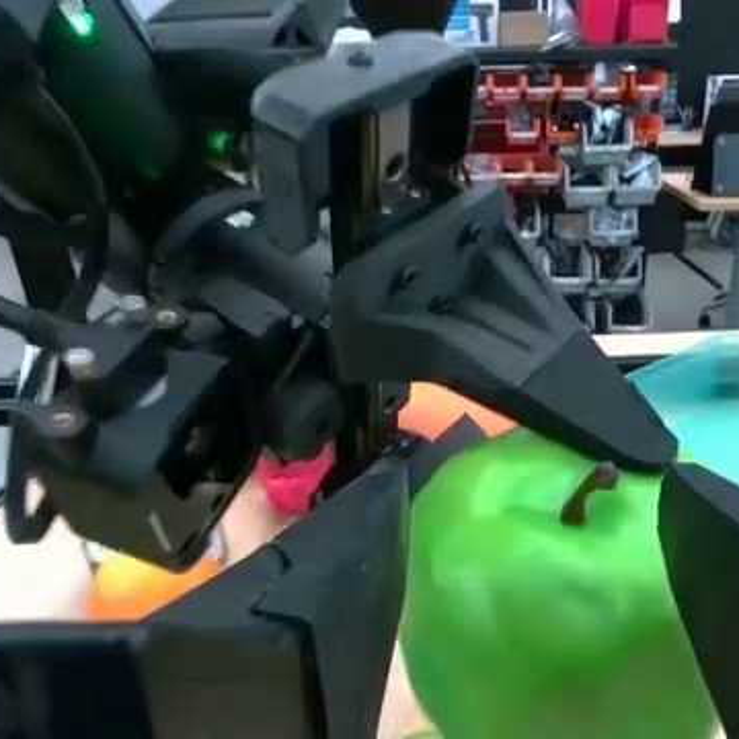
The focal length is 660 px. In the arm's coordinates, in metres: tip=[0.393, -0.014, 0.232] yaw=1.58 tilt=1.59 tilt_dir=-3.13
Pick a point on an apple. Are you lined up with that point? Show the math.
Apple: pixel (549, 586)
Spot straight below the gripper: (530, 653)
Offset right in the picture ~ 0.004 m
Offset up in the picture ~ 0.006 m
Picture right, in the arm's axes = (cos(yaw), sin(yaw)) = (cos(1.58), sin(1.58)) = (-0.009, 1.000)
Picture up, in the arm's axes = (-sin(yaw), cos(yaw)) = (-1.000, -0.009)
Move = offset right * picture right + offset up * picture up = 0.004 * (-0.009, 1.000) + 0.006 * (-1.000, -0.009) = (-0.006, 0.004) m
Goal = tip + move = (0.393, -0.014) + (-0.006, 0.004) = (0.387, -0.010) m
Distance to move = sqrt((-0.006)**2 + 0.004**2) = 0.007 m
Lined up (within 0.02 m)? 0.007 < 0.02, so yes
